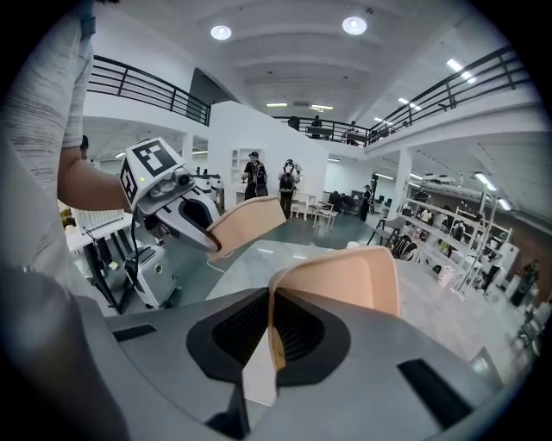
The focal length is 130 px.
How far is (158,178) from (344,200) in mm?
5251

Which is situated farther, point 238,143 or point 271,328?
point 238,143

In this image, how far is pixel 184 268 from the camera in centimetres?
122.6

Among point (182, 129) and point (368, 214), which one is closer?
point (182, 129)

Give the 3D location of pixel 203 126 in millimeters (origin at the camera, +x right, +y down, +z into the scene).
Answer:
(-2174, -3014, 3180)

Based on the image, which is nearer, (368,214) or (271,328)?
(271,328)

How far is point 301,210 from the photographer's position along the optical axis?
350.0 cm

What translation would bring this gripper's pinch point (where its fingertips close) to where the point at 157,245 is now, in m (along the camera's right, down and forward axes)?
(-0.892, 0.121, 0.687)

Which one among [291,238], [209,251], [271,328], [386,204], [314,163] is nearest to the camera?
[271,328]

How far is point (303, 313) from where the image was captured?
72 mm

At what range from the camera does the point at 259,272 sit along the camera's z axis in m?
0.465

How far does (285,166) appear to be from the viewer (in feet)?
10.390

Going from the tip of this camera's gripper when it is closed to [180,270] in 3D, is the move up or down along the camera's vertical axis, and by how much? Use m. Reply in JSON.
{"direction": "down", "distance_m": 0.459}

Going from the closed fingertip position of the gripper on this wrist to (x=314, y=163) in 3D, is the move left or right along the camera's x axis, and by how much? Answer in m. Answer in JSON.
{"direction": "right", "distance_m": 1.066}

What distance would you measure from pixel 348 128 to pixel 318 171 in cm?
268.5

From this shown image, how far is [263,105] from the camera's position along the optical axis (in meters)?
4.217

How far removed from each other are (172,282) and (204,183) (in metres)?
2.618

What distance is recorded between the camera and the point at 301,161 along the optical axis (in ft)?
10.527

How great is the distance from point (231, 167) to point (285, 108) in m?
3.417

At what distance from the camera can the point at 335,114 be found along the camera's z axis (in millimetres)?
3776

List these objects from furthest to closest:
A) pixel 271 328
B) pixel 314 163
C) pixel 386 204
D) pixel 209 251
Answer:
pixel 386 204
pixel 314 163
pixel 209 251
pixel 271 328

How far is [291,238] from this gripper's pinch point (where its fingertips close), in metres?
2.401

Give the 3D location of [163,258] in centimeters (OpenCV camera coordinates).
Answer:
(-82.1, 26.4, 77.4)

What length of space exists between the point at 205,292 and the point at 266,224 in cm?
121.2

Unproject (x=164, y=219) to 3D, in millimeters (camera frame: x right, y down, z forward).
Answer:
(-147, -6, 144)

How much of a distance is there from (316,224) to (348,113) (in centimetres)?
447.2

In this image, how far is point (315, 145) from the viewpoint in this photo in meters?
3.047
